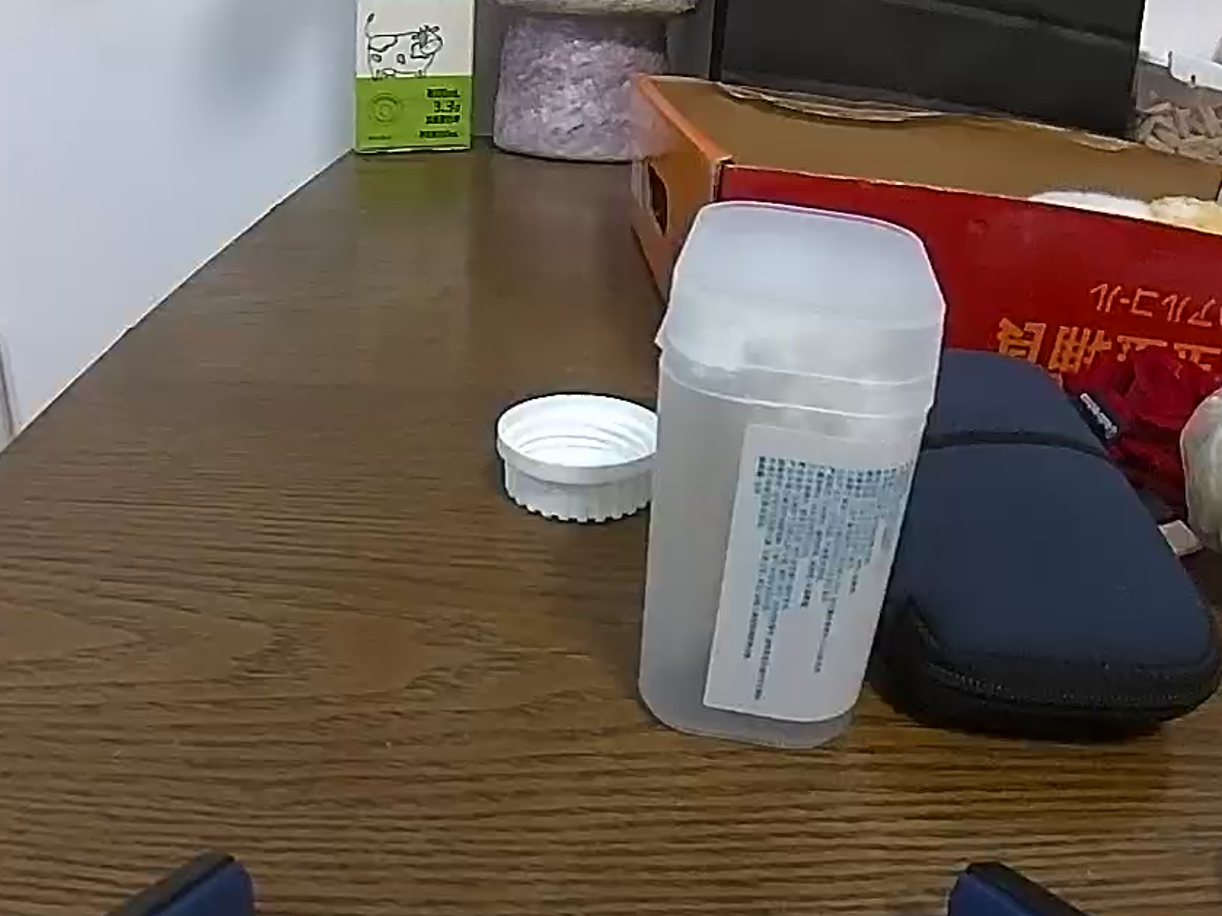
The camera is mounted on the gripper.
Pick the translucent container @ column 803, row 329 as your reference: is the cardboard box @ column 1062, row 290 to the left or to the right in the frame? right
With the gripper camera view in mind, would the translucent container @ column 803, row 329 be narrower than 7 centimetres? yes
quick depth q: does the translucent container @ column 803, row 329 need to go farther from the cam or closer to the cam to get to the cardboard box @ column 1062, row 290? farther
